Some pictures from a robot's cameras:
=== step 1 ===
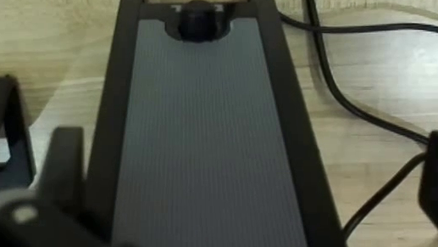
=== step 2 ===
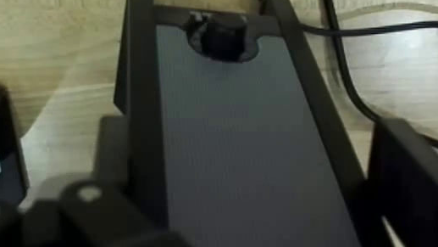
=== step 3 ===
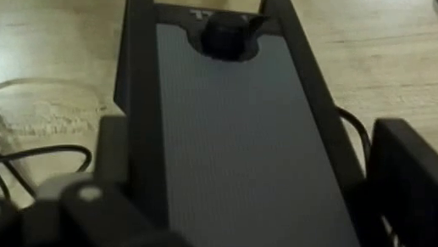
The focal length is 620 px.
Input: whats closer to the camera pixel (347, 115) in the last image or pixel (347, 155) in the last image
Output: pixel (347, 155) in the last image
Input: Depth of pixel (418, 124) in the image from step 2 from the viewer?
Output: 0.299 m
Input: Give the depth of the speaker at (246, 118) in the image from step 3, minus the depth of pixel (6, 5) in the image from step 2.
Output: -0.080 m
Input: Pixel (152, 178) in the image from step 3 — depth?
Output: 0.147 m
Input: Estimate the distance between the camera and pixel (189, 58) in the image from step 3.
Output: 0.198 m
